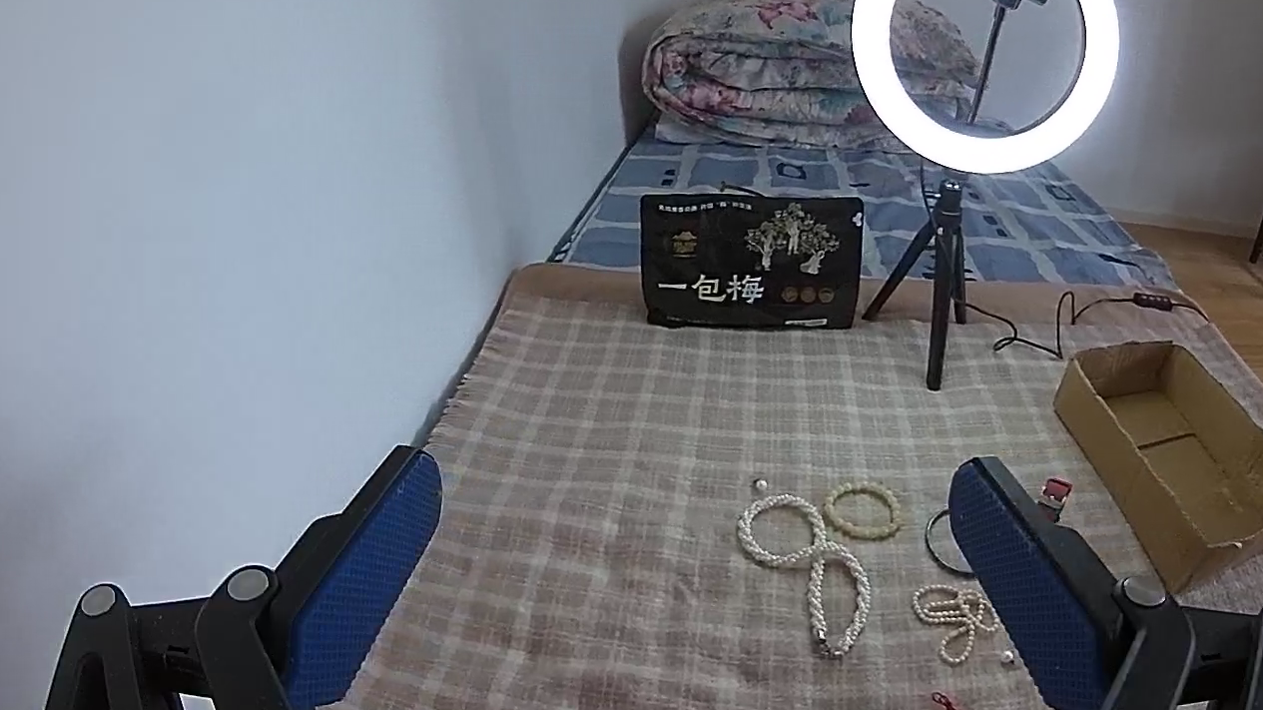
So the gripper opens to 10 in. Is the black printed package near 723,257 too wide for it?
no
To bring the cardboard box near 1199,481 to the black printed package near 723,257, is the motion to the right or to the left in the image?
left
Tell me whether the black printed package near 723,257 needs to go down or up in the image to reach the cardboard box near 1199,481.
down
